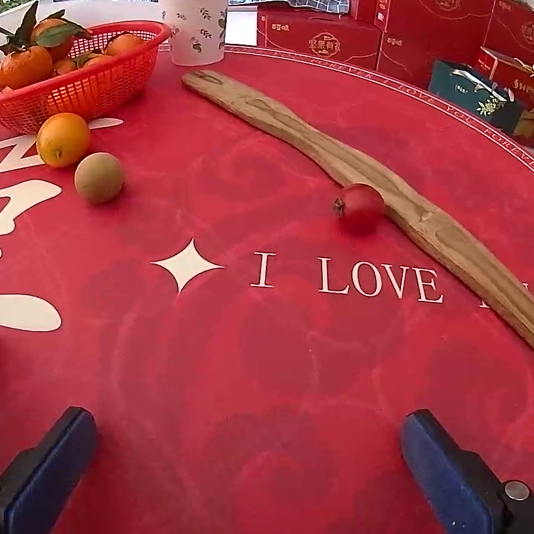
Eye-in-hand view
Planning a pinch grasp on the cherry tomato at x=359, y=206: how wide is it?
2.0 cm wide.
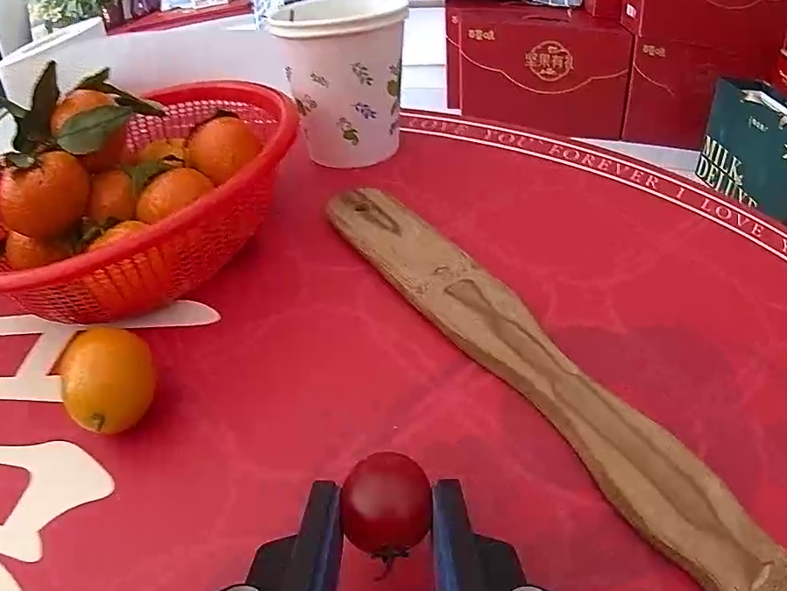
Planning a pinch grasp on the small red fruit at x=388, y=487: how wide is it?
2.2 cm wide.
